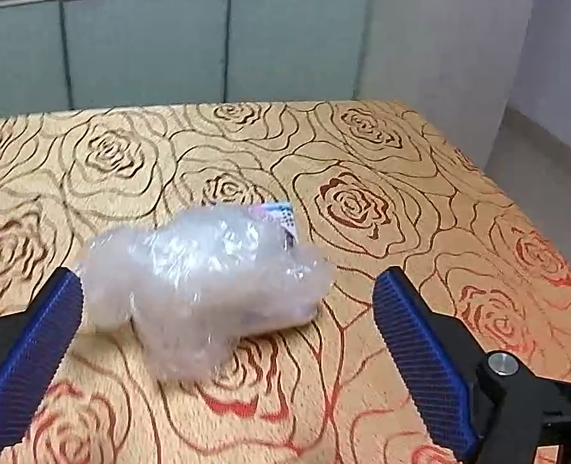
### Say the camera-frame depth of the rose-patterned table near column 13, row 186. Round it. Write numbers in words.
Thirty centimetres

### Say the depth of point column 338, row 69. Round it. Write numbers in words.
One hundred seven centimetres

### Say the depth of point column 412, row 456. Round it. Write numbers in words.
Nineteen centimetres

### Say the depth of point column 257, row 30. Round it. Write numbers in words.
Ninety-two centimetres

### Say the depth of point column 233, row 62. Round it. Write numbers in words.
Ninety-four centimetres

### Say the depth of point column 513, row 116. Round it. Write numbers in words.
Two hundred fifteen centimetres

